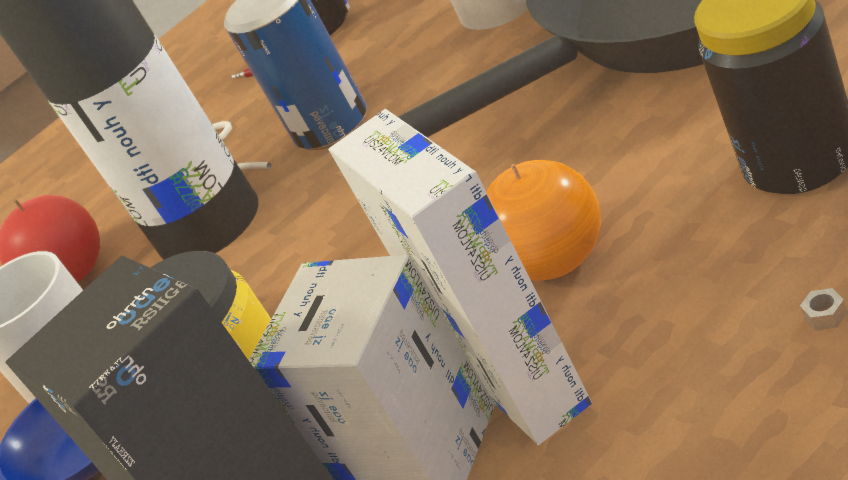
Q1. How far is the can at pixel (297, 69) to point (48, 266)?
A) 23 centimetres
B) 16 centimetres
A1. A

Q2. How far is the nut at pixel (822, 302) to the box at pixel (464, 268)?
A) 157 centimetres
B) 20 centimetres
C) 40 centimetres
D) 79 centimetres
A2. B

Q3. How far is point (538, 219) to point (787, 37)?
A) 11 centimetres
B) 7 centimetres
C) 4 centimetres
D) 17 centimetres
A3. D

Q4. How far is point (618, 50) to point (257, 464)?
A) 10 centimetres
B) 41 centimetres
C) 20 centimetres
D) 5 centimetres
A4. B

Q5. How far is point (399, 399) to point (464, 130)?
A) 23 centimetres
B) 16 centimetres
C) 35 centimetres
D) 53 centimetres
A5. C

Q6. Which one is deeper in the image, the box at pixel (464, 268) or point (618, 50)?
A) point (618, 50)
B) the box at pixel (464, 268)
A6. A

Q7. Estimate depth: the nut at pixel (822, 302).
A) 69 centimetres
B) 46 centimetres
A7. A

